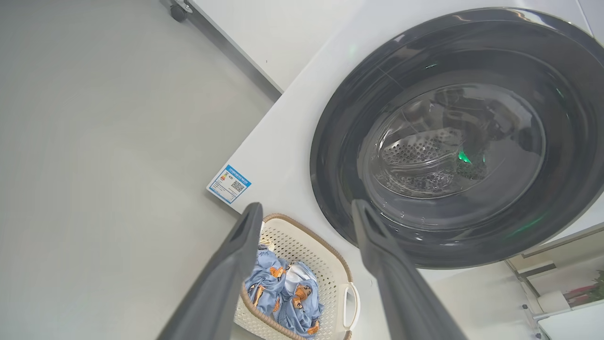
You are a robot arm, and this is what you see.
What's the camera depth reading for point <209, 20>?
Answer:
86cm
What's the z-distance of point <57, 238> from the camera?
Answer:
35cm
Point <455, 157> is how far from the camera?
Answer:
45cm
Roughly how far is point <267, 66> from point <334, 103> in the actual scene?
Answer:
65cm
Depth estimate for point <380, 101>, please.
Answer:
37cm
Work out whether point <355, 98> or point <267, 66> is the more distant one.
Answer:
point <267, 66>
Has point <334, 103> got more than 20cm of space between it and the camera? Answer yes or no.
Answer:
yes
